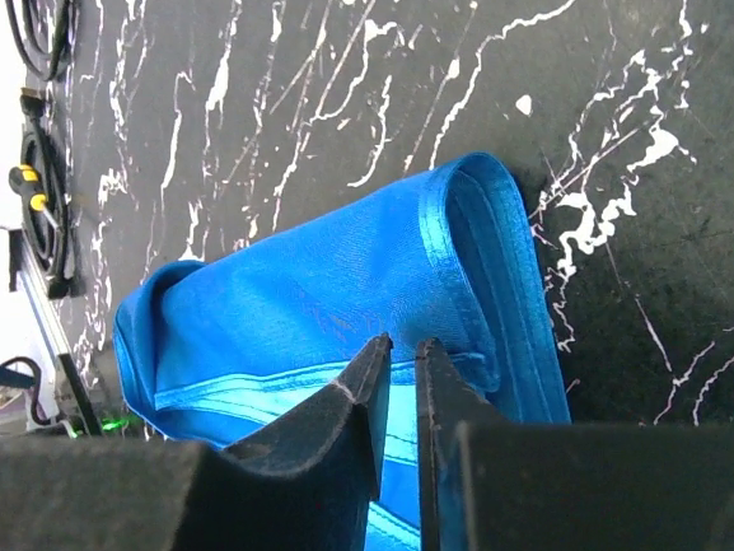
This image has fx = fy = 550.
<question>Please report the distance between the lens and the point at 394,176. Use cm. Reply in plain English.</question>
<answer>Roughly 17.6 centimetres from the viewpoint.</answer>
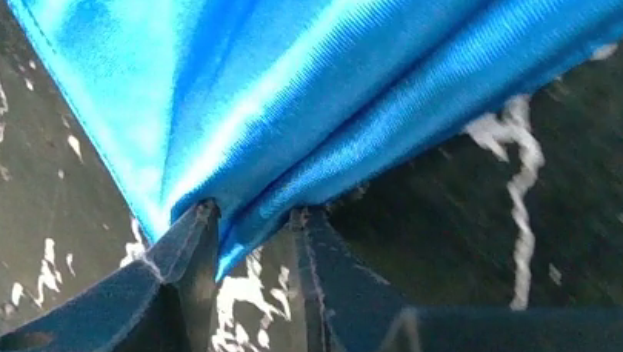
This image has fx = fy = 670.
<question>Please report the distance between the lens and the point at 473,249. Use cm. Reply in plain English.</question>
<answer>Roughly 13.0 centimetres from the viewpoint.</answer>
